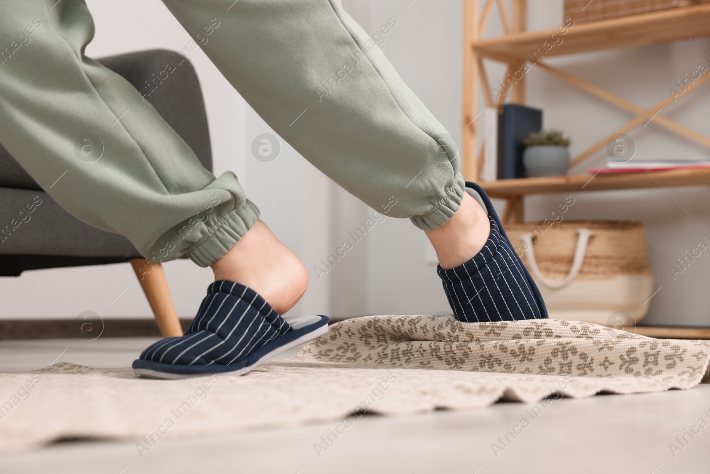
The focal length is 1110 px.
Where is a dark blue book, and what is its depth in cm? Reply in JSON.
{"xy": [514, 137], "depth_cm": 280.3}
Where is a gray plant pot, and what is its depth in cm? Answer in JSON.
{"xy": [545, 161], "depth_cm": 275.2}
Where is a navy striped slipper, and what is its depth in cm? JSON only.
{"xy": [228, 336], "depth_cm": 138.7}
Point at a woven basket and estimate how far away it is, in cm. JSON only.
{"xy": [586, 268], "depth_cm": 259.3}
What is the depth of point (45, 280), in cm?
271.6
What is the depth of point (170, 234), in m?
1.42
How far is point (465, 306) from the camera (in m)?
1.52
